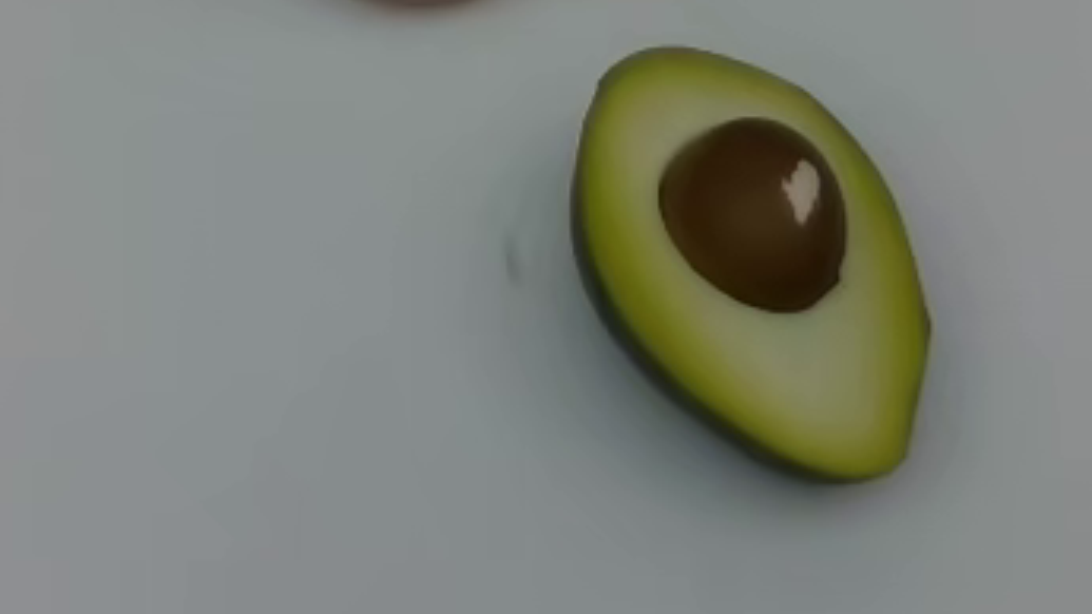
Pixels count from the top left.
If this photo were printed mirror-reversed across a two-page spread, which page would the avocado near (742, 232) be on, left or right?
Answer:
left
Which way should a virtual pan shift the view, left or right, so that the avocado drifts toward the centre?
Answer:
right
